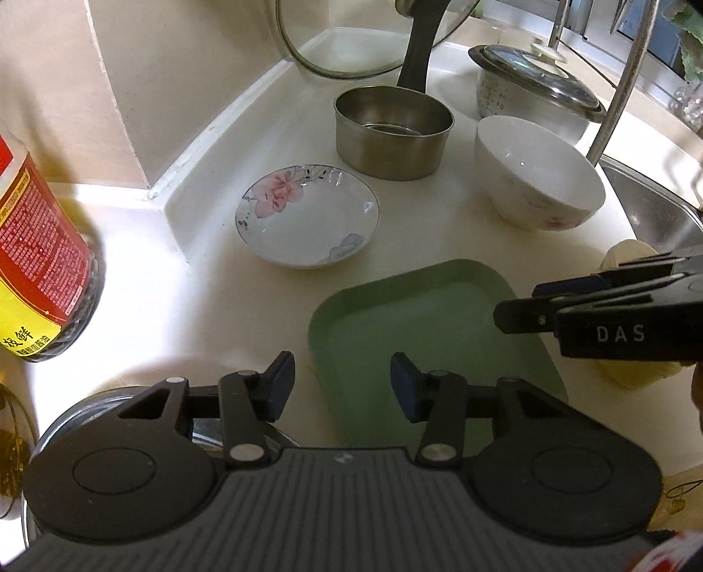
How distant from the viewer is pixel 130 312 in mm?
193

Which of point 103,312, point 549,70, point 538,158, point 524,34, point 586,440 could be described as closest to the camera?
point 586,440

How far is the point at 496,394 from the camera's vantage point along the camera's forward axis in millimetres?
86

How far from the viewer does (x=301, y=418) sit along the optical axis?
163 mm

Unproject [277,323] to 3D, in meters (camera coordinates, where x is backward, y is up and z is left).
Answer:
(-0.197, -0.032, 0.042)

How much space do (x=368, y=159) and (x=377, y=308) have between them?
0.138 metres

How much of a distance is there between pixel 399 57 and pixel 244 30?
1.070ft

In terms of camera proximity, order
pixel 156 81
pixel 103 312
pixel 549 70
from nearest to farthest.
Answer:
pixel 156 81 < pixel 103 312 < pixel 549 70

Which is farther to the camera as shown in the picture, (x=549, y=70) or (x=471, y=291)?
(x=549, y=70)

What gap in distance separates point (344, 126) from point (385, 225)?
0.098m

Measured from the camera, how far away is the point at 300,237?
0.771ft

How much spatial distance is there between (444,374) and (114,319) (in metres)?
0.216

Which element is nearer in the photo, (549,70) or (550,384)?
(550,384)

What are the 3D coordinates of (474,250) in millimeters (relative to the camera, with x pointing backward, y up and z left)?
(-238, 17, -98)

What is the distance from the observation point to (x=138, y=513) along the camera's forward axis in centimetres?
3.4

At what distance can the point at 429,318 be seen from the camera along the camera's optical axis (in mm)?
204

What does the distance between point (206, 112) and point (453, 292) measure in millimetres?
235

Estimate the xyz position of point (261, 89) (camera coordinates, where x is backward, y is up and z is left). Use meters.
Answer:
(-0.289, 0.186, 0.087)

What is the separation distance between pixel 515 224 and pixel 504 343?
11.4 centimetres

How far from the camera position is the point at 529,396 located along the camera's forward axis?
0.079 m

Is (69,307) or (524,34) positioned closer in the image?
(69,307)

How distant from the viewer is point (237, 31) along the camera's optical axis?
0.729 ft

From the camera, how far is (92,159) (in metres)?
0.166
